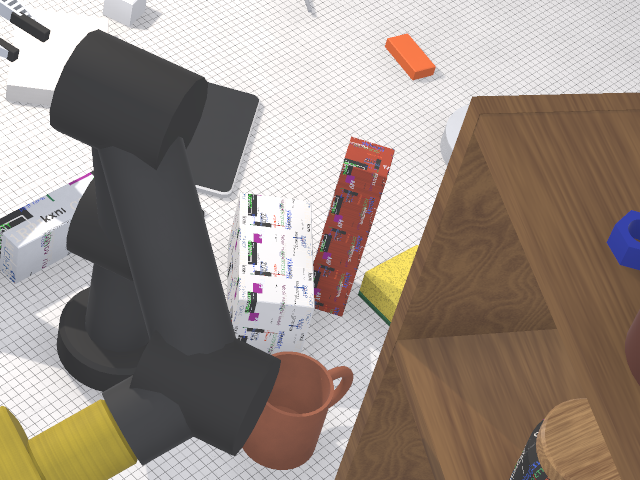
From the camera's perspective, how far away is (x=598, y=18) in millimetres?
1989

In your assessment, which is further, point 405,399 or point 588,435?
point 405,399

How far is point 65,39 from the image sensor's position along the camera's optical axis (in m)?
1.74

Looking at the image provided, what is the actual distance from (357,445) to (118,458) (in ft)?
0.72

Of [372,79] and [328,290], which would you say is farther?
[372,79]

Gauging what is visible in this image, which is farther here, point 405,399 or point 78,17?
point 78,17

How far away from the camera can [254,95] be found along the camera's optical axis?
1763 millimetres

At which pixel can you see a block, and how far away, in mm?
[410,56], 1848 mm

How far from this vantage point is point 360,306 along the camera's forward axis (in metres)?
1.60

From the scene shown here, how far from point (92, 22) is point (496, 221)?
735 mm

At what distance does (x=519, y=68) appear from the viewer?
74.62 inches

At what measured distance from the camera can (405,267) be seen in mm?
1602

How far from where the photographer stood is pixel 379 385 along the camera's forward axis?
128.8 centimetres

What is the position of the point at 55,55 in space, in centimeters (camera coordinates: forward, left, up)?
(172.2, 27.3, 19.1)

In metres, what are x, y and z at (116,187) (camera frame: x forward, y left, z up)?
(1.204, 0.147, 0.038)

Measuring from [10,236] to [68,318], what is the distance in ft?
0.32

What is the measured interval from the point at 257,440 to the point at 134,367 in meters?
0.12

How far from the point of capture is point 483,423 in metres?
1.21

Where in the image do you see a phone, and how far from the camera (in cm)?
(222, 139), 170.8 cm
